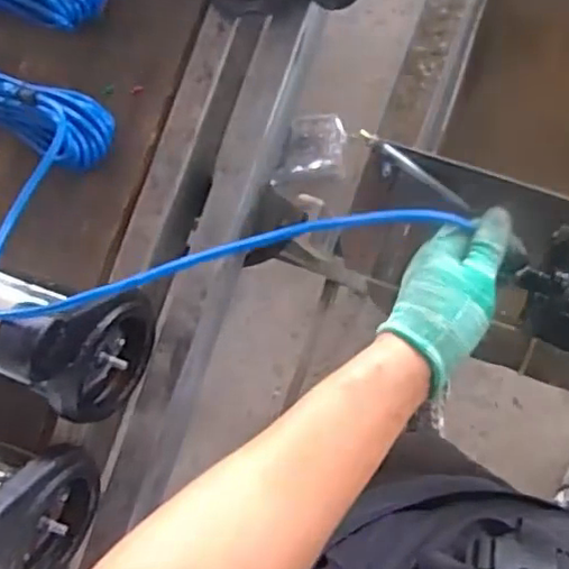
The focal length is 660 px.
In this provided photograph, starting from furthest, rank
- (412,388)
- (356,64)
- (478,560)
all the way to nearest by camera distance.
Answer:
(356,64) → (412,388) → (478,560)

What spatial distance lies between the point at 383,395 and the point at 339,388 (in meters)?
0.029

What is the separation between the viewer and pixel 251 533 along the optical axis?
1.193ft

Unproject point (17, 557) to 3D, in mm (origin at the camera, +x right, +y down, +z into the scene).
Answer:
(-205, 216, 580)

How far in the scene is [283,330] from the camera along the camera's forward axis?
1.395 metres

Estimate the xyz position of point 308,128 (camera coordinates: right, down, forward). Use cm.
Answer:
(5.9, -33.5, 141.9)

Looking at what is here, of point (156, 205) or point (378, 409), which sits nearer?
point (378, 409)

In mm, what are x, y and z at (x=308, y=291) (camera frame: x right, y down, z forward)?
(58, 12, 1372)

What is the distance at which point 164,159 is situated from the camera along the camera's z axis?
2.234 ft

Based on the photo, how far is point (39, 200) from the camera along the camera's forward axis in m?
0.717

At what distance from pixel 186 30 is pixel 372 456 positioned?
1.546ft

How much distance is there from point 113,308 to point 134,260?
0.092 meters

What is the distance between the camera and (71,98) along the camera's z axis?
26.64 inches

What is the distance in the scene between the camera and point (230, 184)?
65.1 centimetres

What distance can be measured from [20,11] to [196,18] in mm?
164

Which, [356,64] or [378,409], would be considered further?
[356,64]

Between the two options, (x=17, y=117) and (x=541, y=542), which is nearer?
(x=541, y=542)

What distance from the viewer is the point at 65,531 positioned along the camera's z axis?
2.065 ft

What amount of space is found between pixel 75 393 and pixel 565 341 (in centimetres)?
39.0

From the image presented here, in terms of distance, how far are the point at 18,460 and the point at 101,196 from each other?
25.6 cm

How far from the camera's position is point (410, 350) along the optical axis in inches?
16.56

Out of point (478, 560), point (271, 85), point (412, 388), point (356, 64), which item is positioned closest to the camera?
point (478, 560)

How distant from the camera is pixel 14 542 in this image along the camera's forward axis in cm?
56.5
